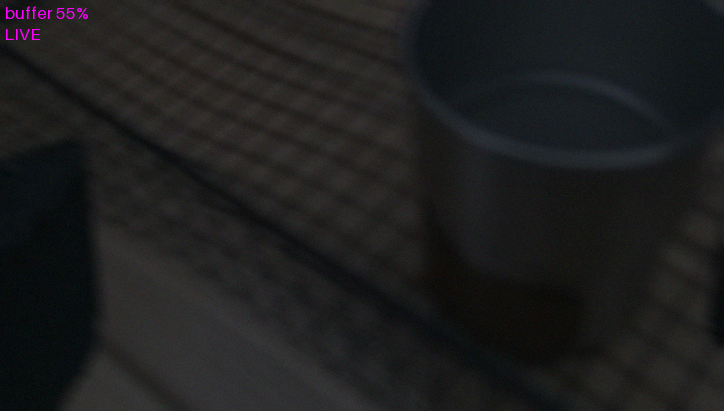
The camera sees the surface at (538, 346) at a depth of 9.0 in.
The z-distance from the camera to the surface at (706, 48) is 8.1 in.
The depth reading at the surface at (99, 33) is 13.9 in.
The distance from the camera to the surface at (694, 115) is 8.5 in.
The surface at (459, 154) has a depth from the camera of 7.2 in.
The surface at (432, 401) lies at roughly 9.1 in from the camera.
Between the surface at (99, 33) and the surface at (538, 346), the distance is 9.0 in.
